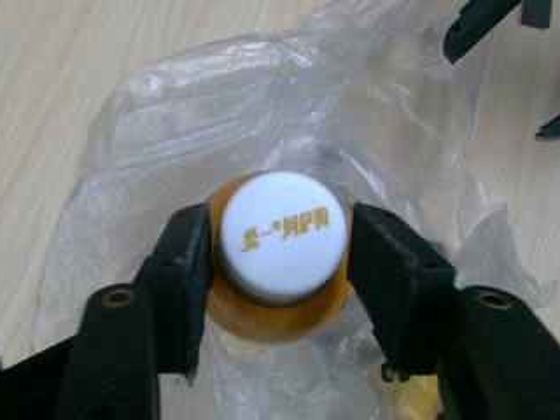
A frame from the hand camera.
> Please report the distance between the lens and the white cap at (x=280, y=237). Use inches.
3.3
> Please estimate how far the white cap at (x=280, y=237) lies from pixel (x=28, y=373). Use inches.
2.1
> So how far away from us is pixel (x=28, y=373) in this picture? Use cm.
5.8
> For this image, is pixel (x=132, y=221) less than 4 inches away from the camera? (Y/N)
N
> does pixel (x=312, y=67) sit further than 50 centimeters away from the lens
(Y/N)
N
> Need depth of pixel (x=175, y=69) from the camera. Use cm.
22.2
